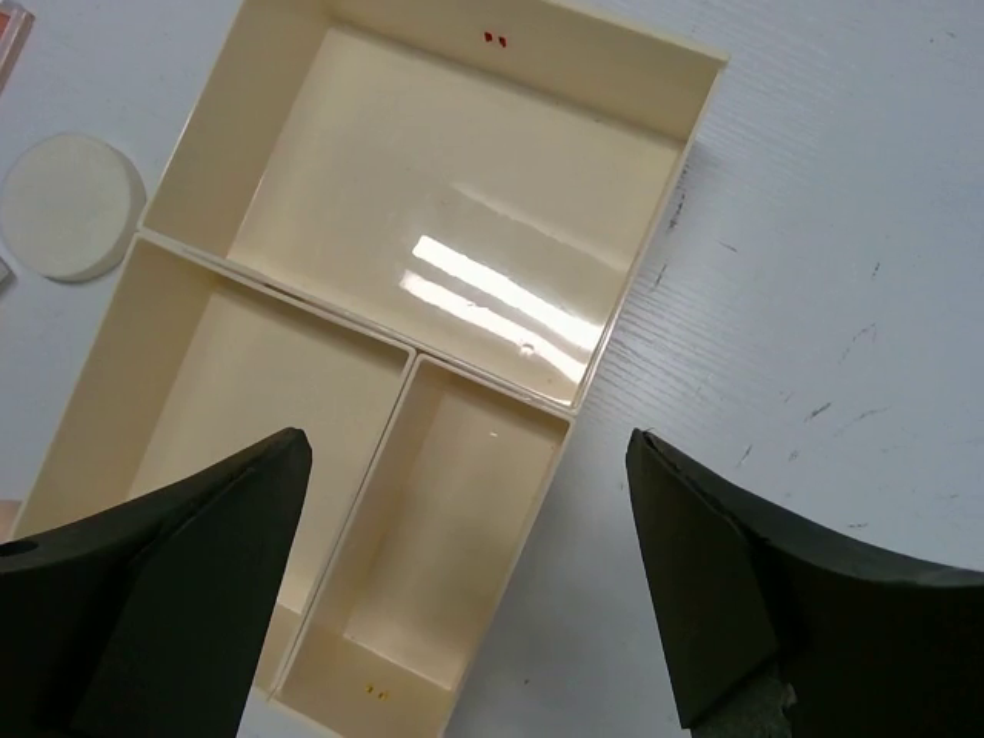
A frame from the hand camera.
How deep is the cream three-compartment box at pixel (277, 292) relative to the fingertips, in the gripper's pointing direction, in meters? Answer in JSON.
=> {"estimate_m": 0.118}
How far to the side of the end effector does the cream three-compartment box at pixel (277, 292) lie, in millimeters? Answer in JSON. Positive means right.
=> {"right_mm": -91}
